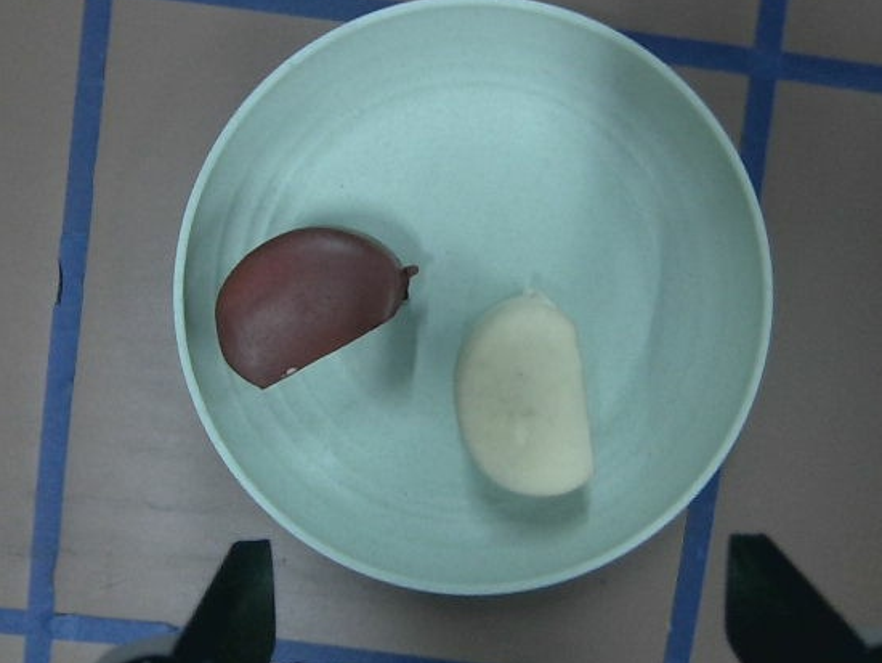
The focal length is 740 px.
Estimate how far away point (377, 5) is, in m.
0.266
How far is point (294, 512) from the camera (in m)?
0.255
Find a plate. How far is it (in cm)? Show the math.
Location: (499, 137)
Endpoints: (173, 294), (770, 294)
Size in the image = 770 − 173 = 597 px
Actual size ≈ 19.8 cm
Distance from the camera = focal length × actual size / size in the image = 740 × 19.8 / 597 = 24.5 cm
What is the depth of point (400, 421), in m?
0.272
